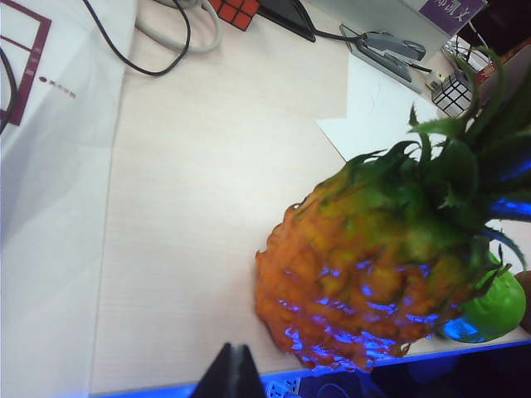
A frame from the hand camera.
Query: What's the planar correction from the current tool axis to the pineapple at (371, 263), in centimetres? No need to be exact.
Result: The gripper should go 5 cm right and 3 cm down.
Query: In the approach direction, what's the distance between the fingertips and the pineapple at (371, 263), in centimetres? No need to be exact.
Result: 7 cm forward.
